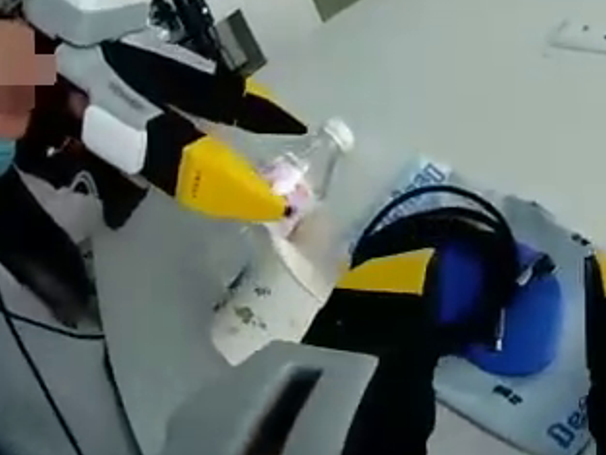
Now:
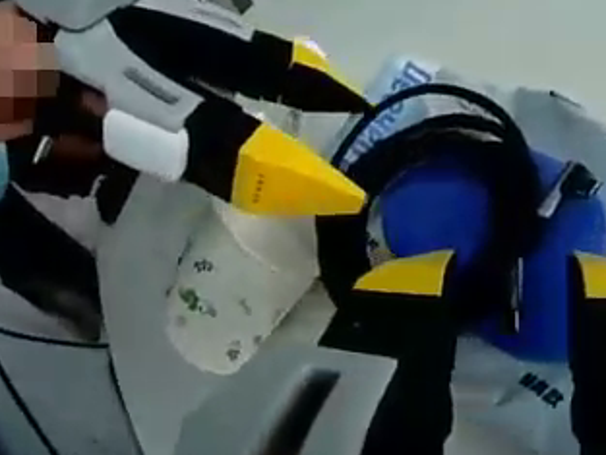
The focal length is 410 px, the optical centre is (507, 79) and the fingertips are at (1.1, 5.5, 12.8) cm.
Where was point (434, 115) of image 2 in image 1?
[445, 205]
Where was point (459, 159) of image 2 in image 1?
[464, 241]
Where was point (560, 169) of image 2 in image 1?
[533, 256]
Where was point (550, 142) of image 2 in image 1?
[529, 237]
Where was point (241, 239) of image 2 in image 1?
[297, 274]
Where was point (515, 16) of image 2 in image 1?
[511, 134]
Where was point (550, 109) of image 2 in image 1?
[531, 214]
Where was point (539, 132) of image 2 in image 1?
[522, 230]
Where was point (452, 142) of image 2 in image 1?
[456, 226]
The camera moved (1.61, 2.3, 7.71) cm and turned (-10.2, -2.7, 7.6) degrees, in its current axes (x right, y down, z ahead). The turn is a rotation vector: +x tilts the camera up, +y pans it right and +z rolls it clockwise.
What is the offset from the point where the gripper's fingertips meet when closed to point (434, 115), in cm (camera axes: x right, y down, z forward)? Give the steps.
Same point in image 1: (445, 205)
Lens distortion: small
With the camera's turn undone = (445, 205) rotated by (10.2, 2.7, -7.6) degrees = (478, 134)
Parallax in x = 478 - 434 = 44 px
Pixels from centre = 478 - 507 = -29 px
Depth = (focal length * move right - pixels from centre * move ahead) / parallax = (410 * 1.61 - (-29) * 7.71) / 44 = (660.1 - (-223.59)) / 44 = 883.69 / 44 = 20.1 cm
Right of the camera = (x - centre x) * depth / focal length = (434 - 507) * 20.1 / 410 = -3.6 cm
Down from the camera = (y - centre y) * depth / focal length = (115 - 79) * 20.1 / 410 = 1.8 cm
From the fingertips = (right, down, depth) - fingertips = (-3.6, 1.8, 20.1) - (1.1, 5.5, 12.8) = (-4.7, -3.7, 7.3) cm
Between the fingers? no
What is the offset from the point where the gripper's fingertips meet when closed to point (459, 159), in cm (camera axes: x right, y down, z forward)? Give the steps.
Same point in image 1: (464, 241)
Lens distortion: small
With the camera's turn undone = (464, 241) rotated by (10.2, 2.7, -7.6) degrees = (501, 164)
Parallax in x = 501 - 459 = 42 px
Pixels from centre = 501 - 507 = -6 px
Depth = (focal length * move right - pixels from centre * move ahead) / parallax = (410 * 1.61 - (-6) * 7.71) / 42 = (660.1 - (-46.26)) / 42 = 706.36 / 42 = 16.8 cm
Right of the camera = (x - centre x) * depth / focal length = (459 - 507) * 16.8 / 410 = -2.0 cm
Down from the camera = (y - centre y) * depth / focal length = (159 - 79) * 16.8 / 410 = 3.3 cm
From the fingertips = (right, down, depth) - fingertips = (-2.0, 3.3, 16.8) - (1.1, 5.5, 12.8) = (-3.1, -2.2, 4.0) cm
Between the fingers? no
